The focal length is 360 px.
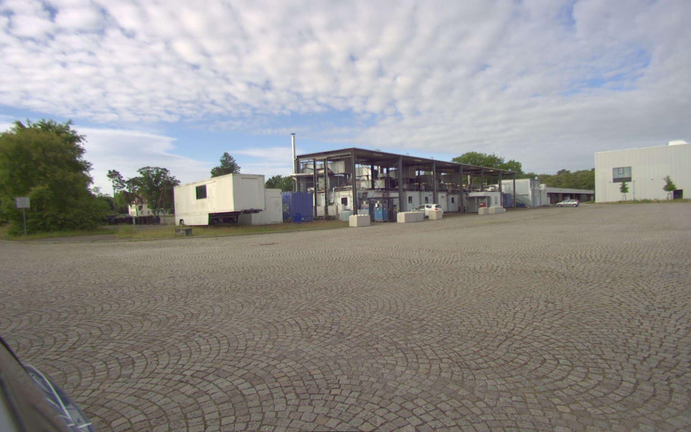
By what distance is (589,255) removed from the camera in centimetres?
870

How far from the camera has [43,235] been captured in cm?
2644

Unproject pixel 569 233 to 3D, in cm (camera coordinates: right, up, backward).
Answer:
(876, -70, -1370)

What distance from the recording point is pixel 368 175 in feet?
161

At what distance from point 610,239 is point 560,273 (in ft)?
18.8

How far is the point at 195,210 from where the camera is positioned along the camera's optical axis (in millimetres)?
27777

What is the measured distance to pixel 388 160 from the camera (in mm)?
40554

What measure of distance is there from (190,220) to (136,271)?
20308 millimetres

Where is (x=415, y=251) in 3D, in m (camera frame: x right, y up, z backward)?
(2.32, -1.09, -11.04)

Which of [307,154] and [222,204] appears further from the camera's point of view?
[307,154]

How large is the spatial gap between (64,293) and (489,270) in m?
8.62

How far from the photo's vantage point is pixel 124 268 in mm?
9858

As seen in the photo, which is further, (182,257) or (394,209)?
(394,209)

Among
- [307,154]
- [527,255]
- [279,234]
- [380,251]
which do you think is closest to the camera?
[527,255]

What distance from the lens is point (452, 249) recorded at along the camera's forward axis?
10780 millimetres

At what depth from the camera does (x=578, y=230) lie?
15.0 meters

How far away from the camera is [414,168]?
150 feet

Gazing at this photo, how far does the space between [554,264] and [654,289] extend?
7.78 ft

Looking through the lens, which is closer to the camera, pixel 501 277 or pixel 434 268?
pixel 501 277

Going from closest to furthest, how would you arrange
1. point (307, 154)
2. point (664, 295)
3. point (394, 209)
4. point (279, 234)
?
1. point (664, 295)
2. point (279, 234)
3. point (394, 209)
4. point (307, 154)

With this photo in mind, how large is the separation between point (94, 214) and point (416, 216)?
1087 inches

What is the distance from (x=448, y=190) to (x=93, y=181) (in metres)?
46.1

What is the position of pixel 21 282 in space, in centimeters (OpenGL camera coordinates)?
(-736, -152, -830)
